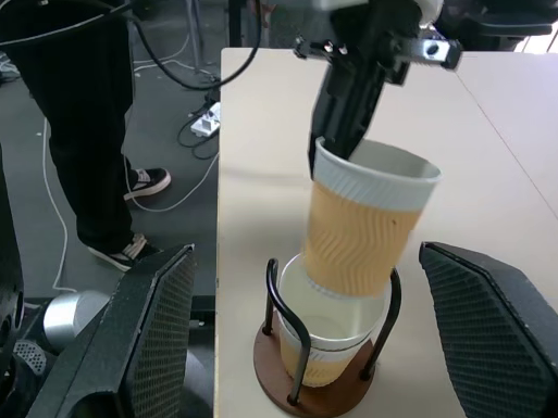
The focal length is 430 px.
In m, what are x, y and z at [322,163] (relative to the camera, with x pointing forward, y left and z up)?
(0.235, -0.023, 0.025)

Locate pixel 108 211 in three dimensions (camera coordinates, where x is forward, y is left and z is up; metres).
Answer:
(1.181, 0.478, -0.007)

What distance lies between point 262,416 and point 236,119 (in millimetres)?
398

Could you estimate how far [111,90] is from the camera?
980 mm

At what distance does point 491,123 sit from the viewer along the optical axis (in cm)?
64.6

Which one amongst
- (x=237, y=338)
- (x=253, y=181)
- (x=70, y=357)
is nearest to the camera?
(x=70, y=357)

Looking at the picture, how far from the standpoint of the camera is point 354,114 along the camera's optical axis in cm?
24.6

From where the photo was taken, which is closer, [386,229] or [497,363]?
[497,363]

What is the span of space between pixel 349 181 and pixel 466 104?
538mm

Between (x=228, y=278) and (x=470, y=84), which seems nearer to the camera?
(x=228, y=278)

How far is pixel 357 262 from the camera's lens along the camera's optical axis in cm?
24.8

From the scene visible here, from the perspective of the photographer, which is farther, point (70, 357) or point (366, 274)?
point (366, 274)

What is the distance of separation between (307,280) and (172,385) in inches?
8.84

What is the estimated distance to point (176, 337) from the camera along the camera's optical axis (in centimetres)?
8.3

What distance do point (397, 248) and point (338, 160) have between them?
65 mm

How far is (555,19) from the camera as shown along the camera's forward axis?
3.678 feet

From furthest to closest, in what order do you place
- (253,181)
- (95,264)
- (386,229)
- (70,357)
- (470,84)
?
(95,264), (470,84), (253,181), (386,229), (70,357)

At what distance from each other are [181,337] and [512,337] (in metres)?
0.060

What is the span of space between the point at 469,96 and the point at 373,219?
0.559m

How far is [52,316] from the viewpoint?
48.1cm

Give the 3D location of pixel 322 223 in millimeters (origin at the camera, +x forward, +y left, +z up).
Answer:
(248, -25, -8)

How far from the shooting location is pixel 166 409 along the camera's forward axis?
74 mm

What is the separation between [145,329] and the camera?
68mm
